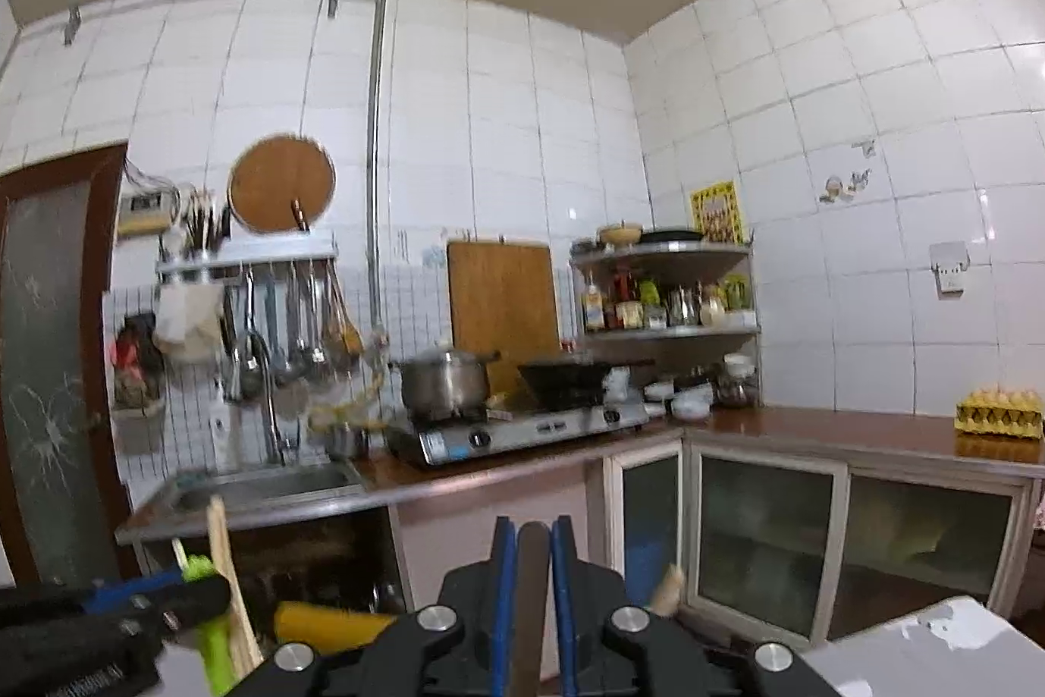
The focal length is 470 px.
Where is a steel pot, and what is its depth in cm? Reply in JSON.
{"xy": [446, 383], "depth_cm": 120.6}
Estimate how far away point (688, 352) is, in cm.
190.7
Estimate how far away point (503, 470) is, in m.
1.077
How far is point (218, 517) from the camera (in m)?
0.171
